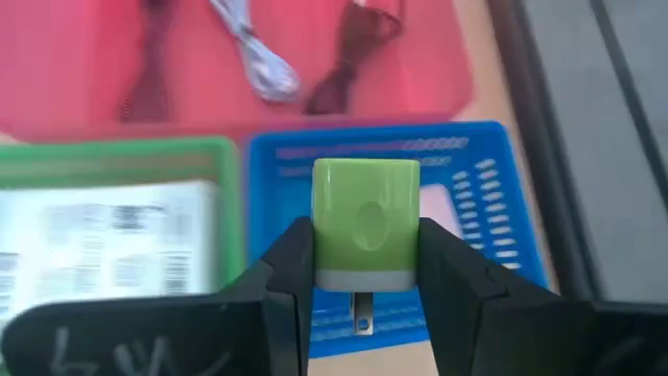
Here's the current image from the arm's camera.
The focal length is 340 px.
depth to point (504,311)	6.1 centimeters.
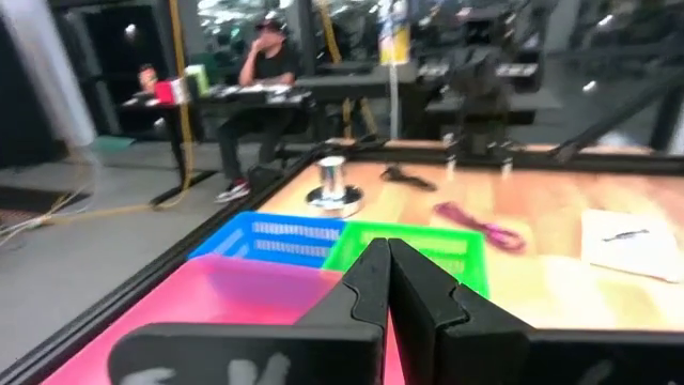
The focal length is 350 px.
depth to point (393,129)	108.9 centimeters.
